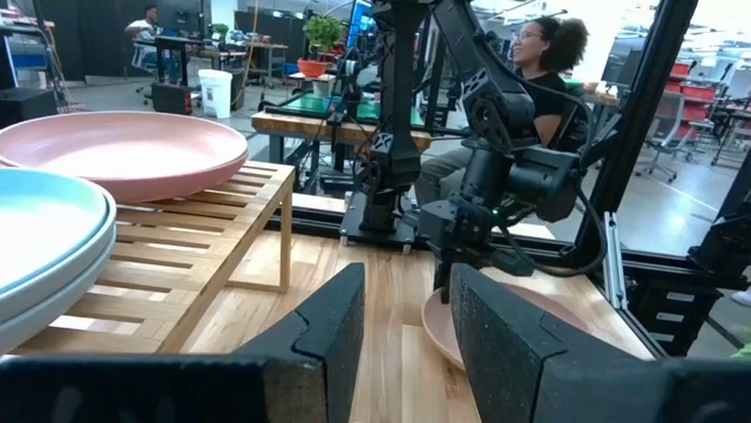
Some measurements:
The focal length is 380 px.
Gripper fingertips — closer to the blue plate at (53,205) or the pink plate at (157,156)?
blue plate

